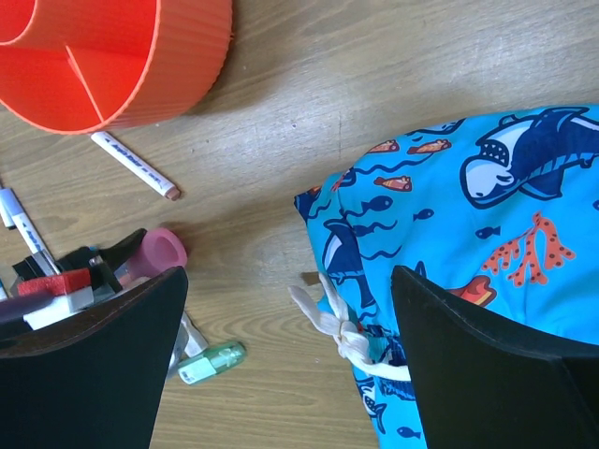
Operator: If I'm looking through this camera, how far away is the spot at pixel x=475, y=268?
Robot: 198 mm
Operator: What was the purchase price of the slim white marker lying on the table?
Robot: The purchase price of the marker cannot be determined from the photo.
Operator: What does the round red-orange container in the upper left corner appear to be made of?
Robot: The container appears to be made of plastic.
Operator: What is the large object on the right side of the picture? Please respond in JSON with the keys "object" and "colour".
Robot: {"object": "fabric item with a sea-creature print and a white cord", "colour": "blue"}
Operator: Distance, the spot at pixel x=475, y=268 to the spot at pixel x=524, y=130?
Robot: 75 mm
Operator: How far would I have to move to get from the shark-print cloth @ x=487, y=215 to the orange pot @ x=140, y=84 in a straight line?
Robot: 191 mm
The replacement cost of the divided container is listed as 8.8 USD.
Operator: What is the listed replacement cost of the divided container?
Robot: 8.8 USD
